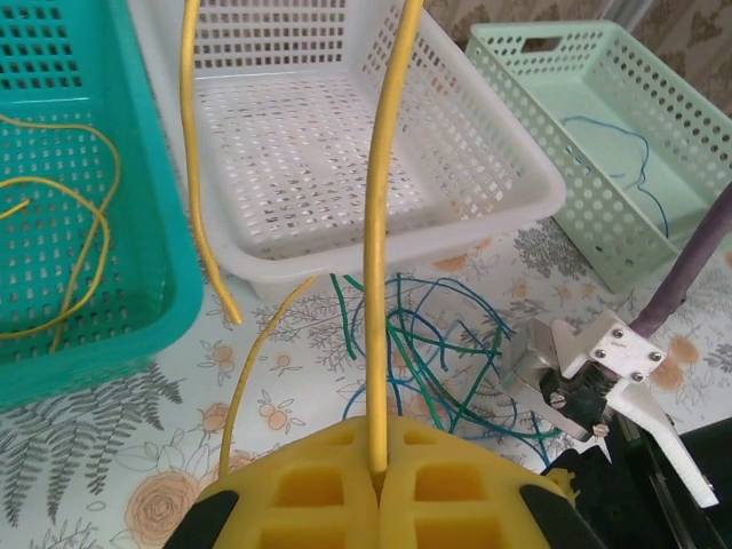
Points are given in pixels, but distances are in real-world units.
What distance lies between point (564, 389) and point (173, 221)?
0.206 m

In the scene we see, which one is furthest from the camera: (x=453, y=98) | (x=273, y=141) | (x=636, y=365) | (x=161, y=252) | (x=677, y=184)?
(x=677, y=184)

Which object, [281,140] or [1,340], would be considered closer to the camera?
[1,340]

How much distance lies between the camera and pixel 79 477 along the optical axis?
10.02 inches

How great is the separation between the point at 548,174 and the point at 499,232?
0.255 ft

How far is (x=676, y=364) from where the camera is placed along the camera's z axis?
0.400 meters

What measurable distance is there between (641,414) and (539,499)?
12.7 cm

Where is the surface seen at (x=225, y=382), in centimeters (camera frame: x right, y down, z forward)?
(-9.8, 7.3, 30.3)

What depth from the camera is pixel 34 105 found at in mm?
391

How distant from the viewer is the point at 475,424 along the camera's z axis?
1.069 feet

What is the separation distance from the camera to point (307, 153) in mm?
435

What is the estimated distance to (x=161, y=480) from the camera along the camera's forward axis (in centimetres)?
26.3

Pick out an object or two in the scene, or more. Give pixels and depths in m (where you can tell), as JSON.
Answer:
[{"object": "mint basket", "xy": [589, 204], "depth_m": 0.420}, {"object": "teal basket", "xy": [161, 195], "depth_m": 0.246}, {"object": "yellow cable", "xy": [380, 229]}, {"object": "white basket", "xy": [492, 172], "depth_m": 0.380}]

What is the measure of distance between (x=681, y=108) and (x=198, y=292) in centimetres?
61.6

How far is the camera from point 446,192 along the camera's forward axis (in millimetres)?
428

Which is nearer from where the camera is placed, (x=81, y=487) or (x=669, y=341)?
(x=81, y=487)

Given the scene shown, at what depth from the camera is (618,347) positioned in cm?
15.7

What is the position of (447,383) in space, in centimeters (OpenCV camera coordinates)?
(5.9, 8.3, 33.9)
